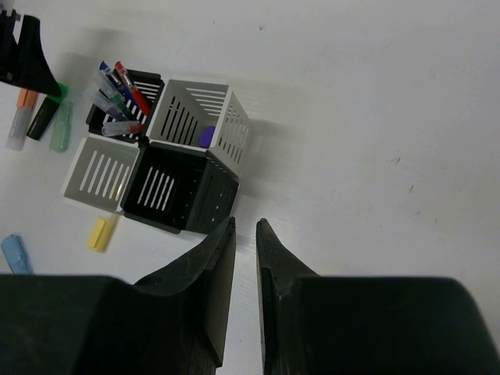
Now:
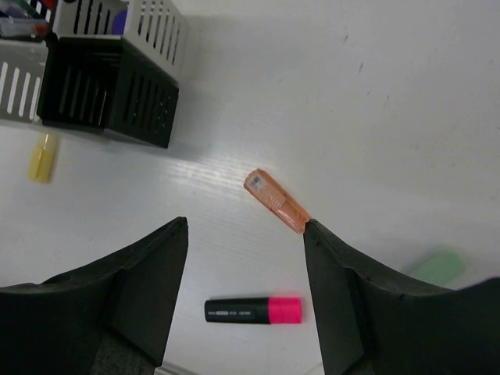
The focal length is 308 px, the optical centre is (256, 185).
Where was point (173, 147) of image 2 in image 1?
hidden
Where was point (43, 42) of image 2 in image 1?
[136, 143]
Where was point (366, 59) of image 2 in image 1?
[416, 181]
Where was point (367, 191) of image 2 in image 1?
hidden
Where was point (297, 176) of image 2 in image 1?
hidden
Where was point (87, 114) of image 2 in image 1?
[157, 201]
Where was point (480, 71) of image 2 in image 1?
out of view
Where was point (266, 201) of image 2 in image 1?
hidden
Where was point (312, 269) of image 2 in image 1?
on the gripper
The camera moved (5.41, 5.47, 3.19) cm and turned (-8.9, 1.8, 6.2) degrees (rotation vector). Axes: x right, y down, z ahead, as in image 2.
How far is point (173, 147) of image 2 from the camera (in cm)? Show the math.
Match in image 1: hidden, so can't triangulate
Depth by eye ≈ 36.7 cm
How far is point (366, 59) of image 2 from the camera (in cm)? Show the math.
Match in image 1: (416, 181)
Lens distortion: small
With the camera's turn undone = (416, 181) rotated by (8.9, -1.8, -6.2) degrees = (403, 116)
Disparity in y = 116 − 59 = 57 px
Pixels from centre = 116 − 185 = -69 px
Depth = (focal length × move down − pixels from centre × move ahead) / disparity = (308 × 5.47 − (-69) × 3.19) / 57 = (1684.76 − (-220.11)) / 57 = 1904.87 / 57 = 33.4 cm
